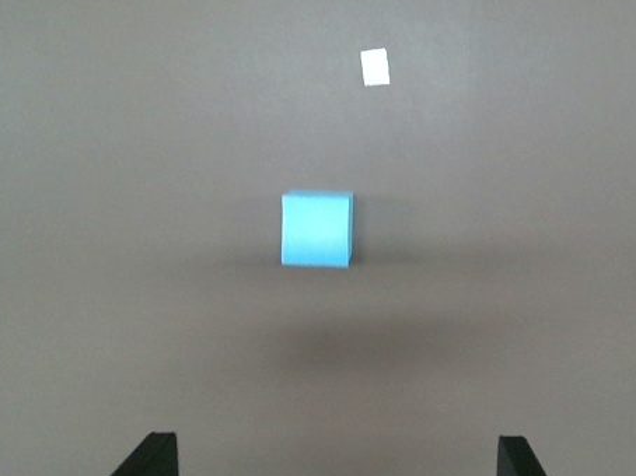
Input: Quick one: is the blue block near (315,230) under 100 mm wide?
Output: yes
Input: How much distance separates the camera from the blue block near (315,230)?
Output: 47 cm
